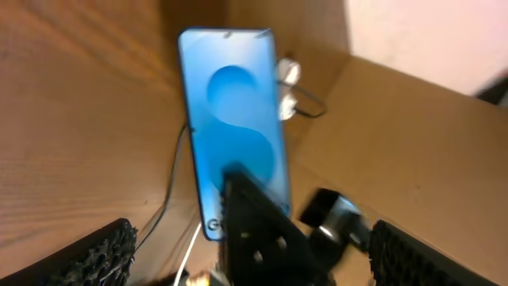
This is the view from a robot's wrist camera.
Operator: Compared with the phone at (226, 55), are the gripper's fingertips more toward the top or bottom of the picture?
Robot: bottom
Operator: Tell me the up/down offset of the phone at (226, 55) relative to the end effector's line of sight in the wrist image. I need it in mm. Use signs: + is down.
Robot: -47
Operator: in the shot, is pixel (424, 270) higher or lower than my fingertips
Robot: lower
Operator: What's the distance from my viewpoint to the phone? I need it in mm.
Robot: 189
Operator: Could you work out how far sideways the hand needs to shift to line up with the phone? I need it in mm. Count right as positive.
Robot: -21
